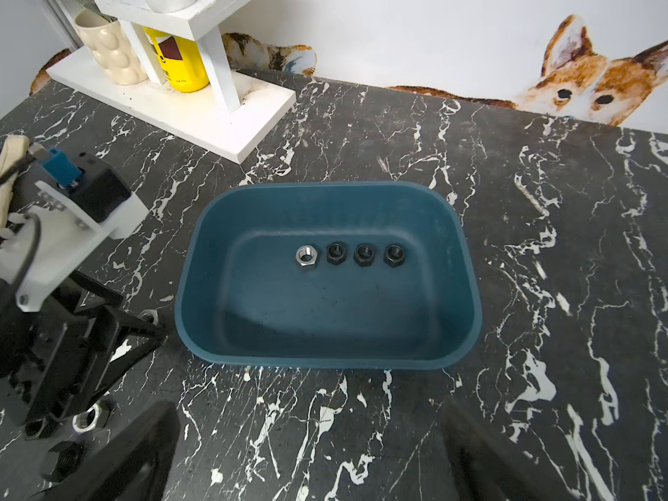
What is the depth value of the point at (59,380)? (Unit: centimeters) 16.9 centimeters
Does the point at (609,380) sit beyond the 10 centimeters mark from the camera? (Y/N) Y
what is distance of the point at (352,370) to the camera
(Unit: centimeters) 26.2 centimeters
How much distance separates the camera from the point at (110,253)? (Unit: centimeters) 32.0 centimeters
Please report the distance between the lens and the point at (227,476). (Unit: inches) 8.7 inches
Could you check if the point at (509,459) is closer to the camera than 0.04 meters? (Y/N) N
